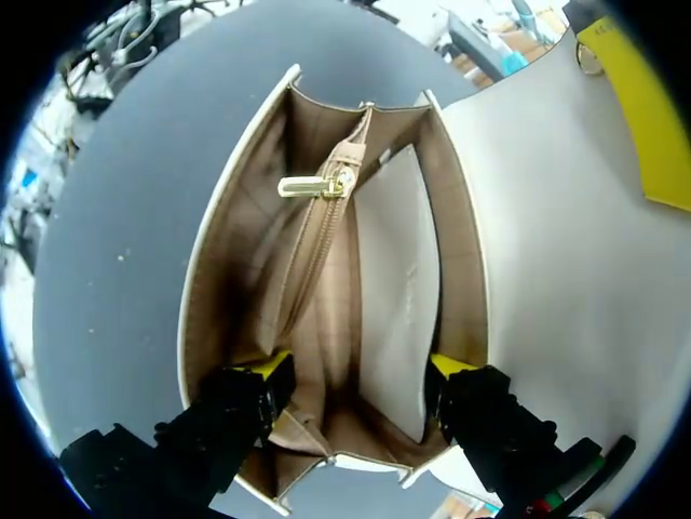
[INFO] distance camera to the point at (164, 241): 130 millimeters
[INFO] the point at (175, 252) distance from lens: 134 millimeters
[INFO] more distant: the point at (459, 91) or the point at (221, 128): the point at (459, 91)
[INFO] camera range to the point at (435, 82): 301 millimeters
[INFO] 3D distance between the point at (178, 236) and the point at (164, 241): 13 millimeters
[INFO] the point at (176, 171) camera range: 133 millimeters
